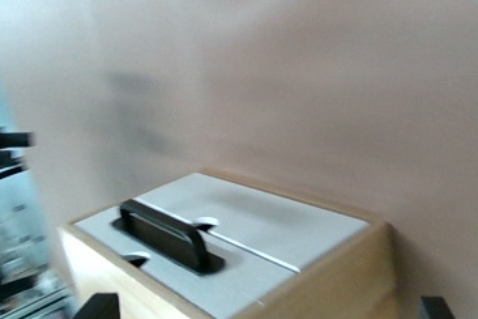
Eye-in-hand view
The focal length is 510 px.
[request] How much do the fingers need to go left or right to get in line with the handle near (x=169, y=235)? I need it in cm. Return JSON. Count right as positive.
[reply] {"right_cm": -12.0}
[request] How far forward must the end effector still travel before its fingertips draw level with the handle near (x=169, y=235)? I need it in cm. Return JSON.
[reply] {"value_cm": 31.8}
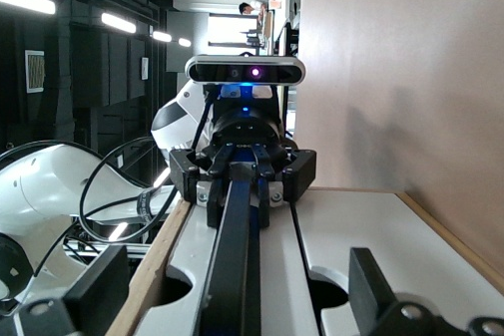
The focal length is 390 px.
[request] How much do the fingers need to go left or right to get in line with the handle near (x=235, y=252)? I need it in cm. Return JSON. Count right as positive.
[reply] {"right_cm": -0.3}
